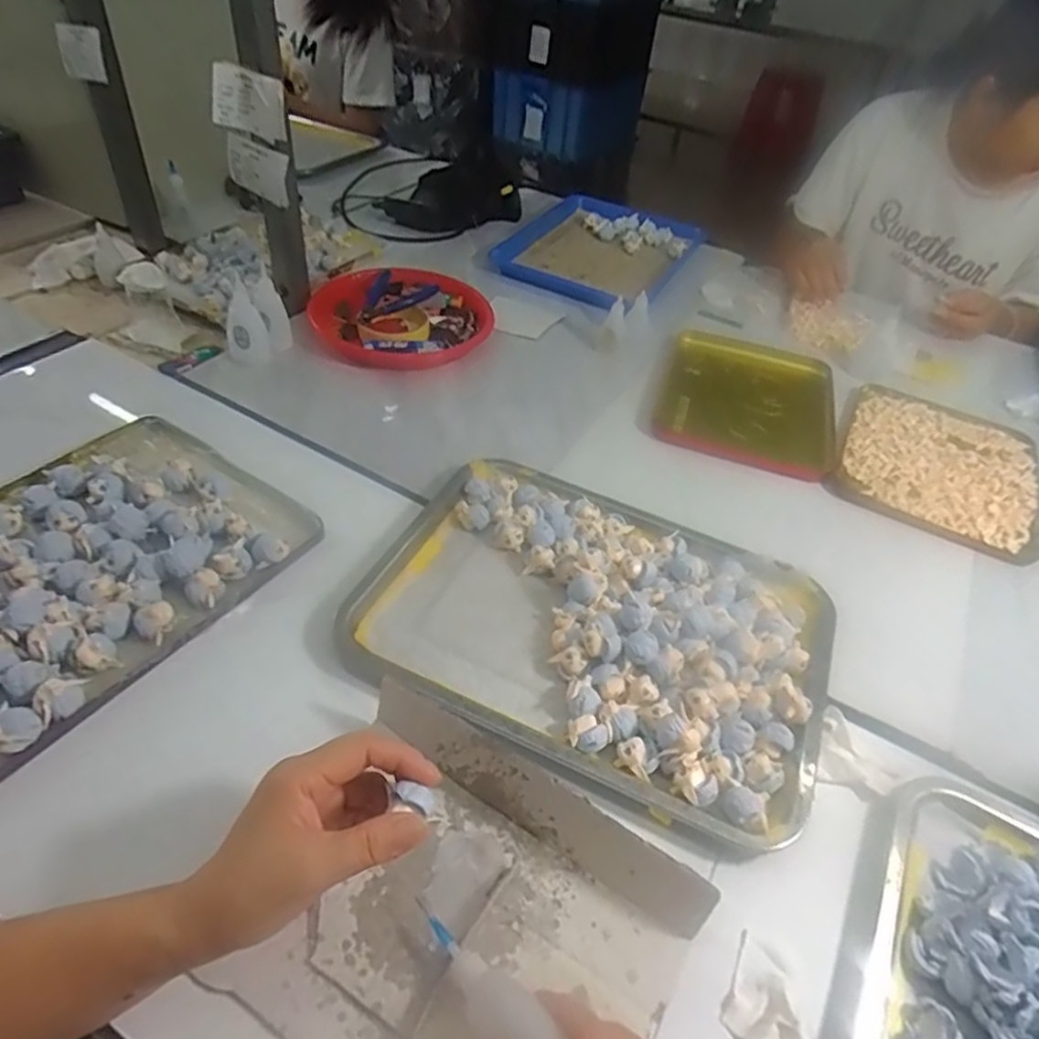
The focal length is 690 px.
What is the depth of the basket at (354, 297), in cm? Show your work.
Opposite edges: (307, 319), (495, 319)
Actual size ≈ 23.3 cm
Size in the image = 495 - 307 = 188 px
Depth = focal length × actual size / size in the image = 690 × 23.3 / 188 = 85.5 cm
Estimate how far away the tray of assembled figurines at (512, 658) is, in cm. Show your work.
Opposite edges: (342, 604), (816, 780)
Actual size ≈ 39.7 cm
Size in the image = √((816 - 342)² + (780 - 604)²) = 506 px
Depth = focal length × actual size / size in the image = 690 × 39.7 / 506 = 54.1 cm
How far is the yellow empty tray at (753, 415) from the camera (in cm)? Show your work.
Opposite edges: (658, 383), (835, 430)
Actual size ≈ 22.4 cm
Size in the image = √((835 - 658)² + (430 - 383)²) = 183 px
Depth = focal length × actual size / size in the image = 690 × 22.4 / 183 = 84.5 cm
